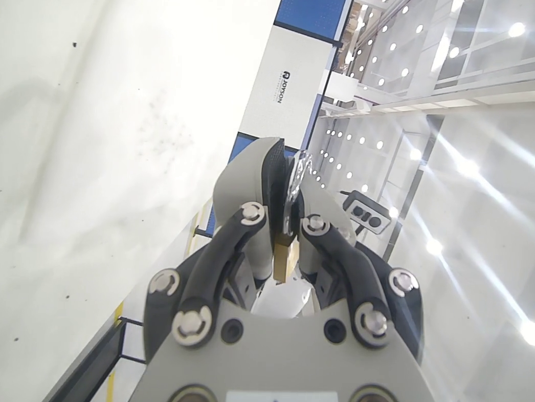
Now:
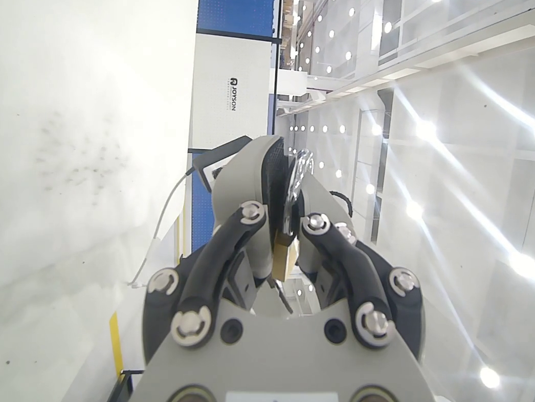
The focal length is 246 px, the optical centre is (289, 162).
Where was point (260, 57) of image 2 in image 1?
[317, 56]
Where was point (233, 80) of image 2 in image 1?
[286, 73]
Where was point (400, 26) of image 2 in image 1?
[467, 54]
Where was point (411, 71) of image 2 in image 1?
[468, 103]
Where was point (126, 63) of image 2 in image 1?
[217, 52]
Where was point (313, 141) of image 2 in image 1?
[347, 150]
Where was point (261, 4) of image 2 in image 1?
[331, 5]
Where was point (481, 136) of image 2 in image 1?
[526, 189]
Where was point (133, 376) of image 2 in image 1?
[128, 324]
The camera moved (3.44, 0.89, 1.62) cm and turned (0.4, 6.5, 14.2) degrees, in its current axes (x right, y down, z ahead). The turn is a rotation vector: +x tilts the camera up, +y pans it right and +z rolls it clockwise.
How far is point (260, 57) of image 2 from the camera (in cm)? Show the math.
In image 1: (317, 56)
Lens distortion: small
Without the rotation = (317, 56) rotated by (-0.4, -6.5, -14.2) degrees = (263, 58)
Shift in x = 263 − 260 = 3 px, too small to triangulate
Depth by eye ≈ 274.8 cm
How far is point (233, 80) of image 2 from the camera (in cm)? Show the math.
In image 1: (286, 73)
Lens distortion: small
Without the rotation = (286, 73) rotated by (-0.4, -6.5, -14.2) degrees = (236, 81)
Shift in x = 236 − 233 = 3 px, too small to triangulate
Depth by eye ≈ 275.1 cm
